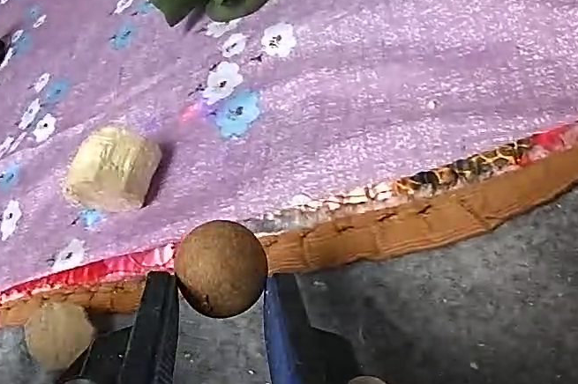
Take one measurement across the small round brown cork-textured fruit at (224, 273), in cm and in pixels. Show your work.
Real size ≈ 2.3 cm
Endpoints: (202, 224), (242, 312)
Size in the image = √((242 − 202)² + (312 − 224)²) = 97 px
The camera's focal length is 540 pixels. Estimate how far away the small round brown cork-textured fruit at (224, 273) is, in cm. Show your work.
Distance from the camera = focal length × real size / size in the image = 540 × 2.3 / 97 = 12.8 cm
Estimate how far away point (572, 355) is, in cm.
10.5
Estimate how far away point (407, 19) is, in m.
0.208
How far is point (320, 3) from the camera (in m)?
0.254
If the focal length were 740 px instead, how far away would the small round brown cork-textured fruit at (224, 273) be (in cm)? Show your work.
Distance from the camera = focal length × real size / size in the image = 740 × 2.3 / 97 = 17.5 cm
